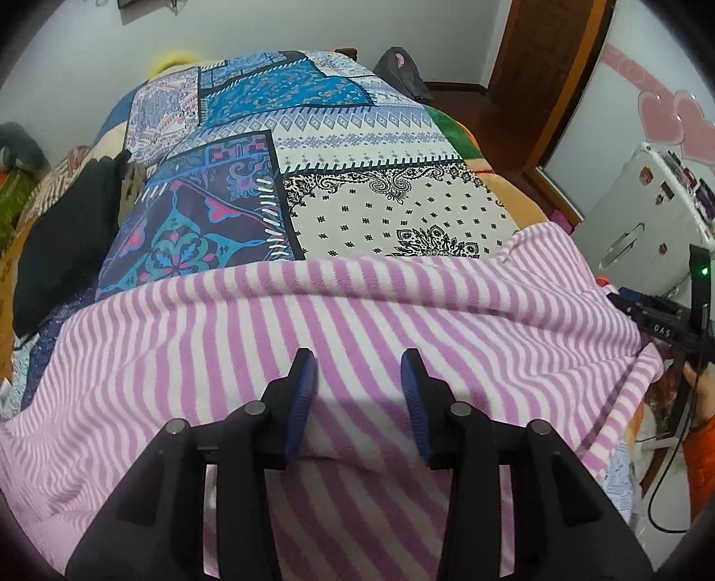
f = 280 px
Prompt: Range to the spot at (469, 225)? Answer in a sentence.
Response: The camera's distance to the spot at (469, 225) comes out to 25.2 cm.

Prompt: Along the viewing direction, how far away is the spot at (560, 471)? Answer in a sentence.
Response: The range from the camera to the spot at (560, 471) is 4.7 cm.

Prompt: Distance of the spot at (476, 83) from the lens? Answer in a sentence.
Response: The distance between the lens and the spot at (476, 83) is 158.3 cm.

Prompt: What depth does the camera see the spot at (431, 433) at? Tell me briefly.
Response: The spot at (431, 433) sits 7.1 cm from the camera.

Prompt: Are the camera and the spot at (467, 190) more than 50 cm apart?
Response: no

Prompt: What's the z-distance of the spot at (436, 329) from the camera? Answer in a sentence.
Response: The camera is separated from the spot at (436, 329) by 14.8 cm.

